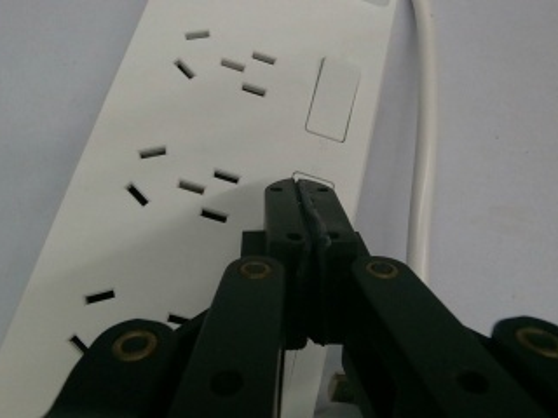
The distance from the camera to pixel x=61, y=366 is 10cm.
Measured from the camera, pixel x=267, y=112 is 12cm away.
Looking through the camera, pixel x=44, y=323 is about 10cm away.
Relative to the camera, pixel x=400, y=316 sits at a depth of 6cm.
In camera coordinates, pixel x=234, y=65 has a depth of 12cm.
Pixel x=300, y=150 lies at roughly 12cm from the camera.
